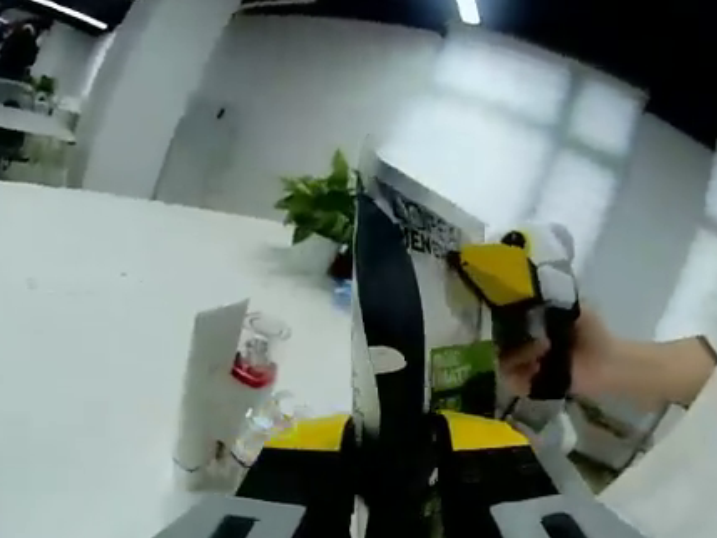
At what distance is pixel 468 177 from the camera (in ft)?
7.515

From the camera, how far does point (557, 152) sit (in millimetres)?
2083

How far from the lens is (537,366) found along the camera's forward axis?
22.4 centimetres

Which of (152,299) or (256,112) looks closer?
(152,299)

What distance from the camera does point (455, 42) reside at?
7.537 feet

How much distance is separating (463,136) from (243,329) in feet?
7.881

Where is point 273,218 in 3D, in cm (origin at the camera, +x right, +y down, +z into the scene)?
(-68.4, -40.4, 276.0)

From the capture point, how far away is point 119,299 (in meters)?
0.471

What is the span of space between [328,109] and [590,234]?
7.111ft

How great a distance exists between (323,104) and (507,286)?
2.810 m

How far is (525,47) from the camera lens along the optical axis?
2.118 m

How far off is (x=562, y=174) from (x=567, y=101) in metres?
0.592

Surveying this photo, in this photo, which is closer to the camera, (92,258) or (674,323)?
(92,258)

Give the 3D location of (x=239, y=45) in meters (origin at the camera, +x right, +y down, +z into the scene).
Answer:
(-1.243, -2.224, 2.907)

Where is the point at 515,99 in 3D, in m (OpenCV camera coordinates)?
(1.117, -1.232, 2.167)

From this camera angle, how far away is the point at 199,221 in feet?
3.627

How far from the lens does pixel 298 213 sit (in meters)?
1.045

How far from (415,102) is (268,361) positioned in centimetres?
254.3

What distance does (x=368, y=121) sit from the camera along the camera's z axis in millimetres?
2501

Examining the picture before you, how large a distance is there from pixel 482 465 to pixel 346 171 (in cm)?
110.8

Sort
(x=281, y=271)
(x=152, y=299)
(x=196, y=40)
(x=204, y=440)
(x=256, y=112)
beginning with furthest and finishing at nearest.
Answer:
1. (x=256, y=112)
2. (x=196, y=40)
3. (x=281, y=271)
4. (x=152, y=299)
5. (x=204, y=440)

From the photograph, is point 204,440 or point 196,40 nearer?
point 204,440

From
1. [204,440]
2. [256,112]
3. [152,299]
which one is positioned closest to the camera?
[204,440]
